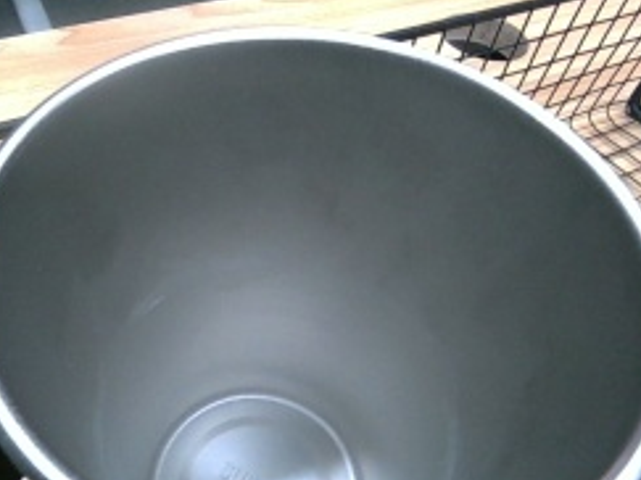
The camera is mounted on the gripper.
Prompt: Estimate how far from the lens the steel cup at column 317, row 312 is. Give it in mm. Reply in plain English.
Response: In camera coordinates, the steel cup at column 317, row 312 has a depth of 124 mm.

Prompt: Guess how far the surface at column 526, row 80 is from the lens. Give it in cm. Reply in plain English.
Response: From where the picture was taken, the surface at column 526, row 80 is about 32.3 cm away.

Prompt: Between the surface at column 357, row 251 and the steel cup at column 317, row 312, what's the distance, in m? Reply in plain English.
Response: Going straight from the surface at column 357, row 251 to the steel cup at column 317, row 312 covers 0.020 m.

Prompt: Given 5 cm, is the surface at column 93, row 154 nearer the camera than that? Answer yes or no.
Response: no

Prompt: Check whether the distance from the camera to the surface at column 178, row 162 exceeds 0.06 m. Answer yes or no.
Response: yes

